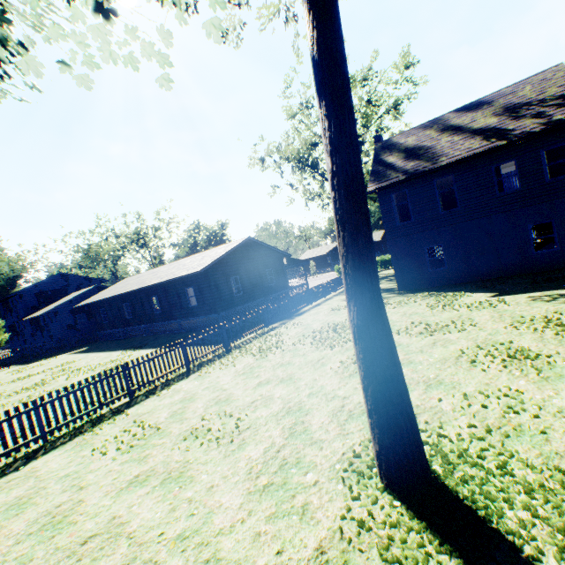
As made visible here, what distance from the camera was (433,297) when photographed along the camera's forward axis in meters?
14.7

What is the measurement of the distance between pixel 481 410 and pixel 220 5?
12.1 meters

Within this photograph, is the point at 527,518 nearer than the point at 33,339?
Yes

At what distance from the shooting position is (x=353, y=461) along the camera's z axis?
4.54 meters

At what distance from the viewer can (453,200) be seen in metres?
16.8

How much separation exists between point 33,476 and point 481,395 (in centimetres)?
979

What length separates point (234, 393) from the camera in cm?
840

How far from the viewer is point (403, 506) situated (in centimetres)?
352

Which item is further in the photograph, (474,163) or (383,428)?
(474,163)

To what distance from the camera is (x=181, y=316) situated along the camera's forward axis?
23.8 m

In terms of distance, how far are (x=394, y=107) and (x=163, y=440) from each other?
33.7 meters

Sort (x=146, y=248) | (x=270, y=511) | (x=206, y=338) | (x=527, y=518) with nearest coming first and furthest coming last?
(x=527, y=518) → (x=270, y=511) → (x=206, y=338) → (x=146, y=248)

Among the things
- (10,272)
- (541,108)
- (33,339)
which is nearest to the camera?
(541,108)

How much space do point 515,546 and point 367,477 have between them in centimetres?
170

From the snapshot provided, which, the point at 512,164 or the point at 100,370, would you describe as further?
the point at 512,164

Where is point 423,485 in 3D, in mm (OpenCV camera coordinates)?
(1843, 2652, 3697)

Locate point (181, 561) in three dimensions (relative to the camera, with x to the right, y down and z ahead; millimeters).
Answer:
(-1264, 3484, 3533)

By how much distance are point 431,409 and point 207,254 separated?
73.8 feet

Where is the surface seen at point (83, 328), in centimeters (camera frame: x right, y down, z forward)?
(-2416, 562, 3428)

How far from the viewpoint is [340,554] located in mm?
3164

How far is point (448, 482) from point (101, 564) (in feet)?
15.5

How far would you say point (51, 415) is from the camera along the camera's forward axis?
10.3m

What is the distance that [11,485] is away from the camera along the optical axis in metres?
6.23
